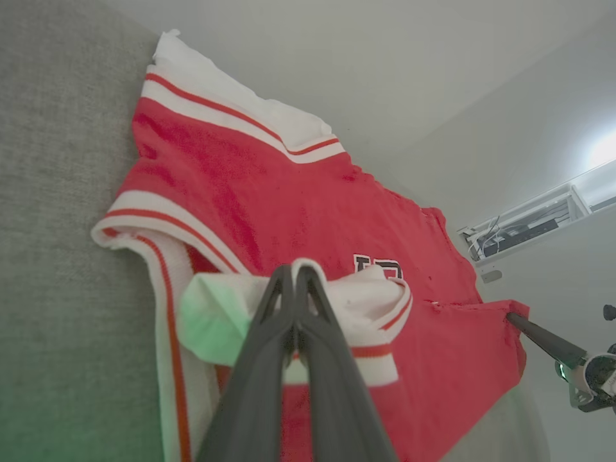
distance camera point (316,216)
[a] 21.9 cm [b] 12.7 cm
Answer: a
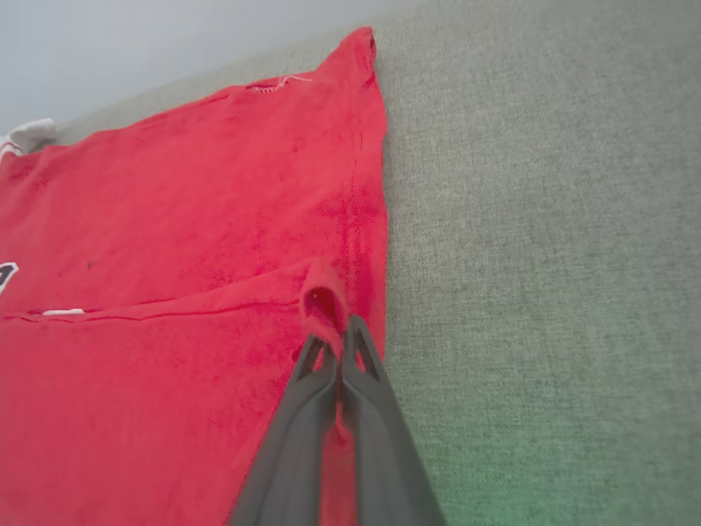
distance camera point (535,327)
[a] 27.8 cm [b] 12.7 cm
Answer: b
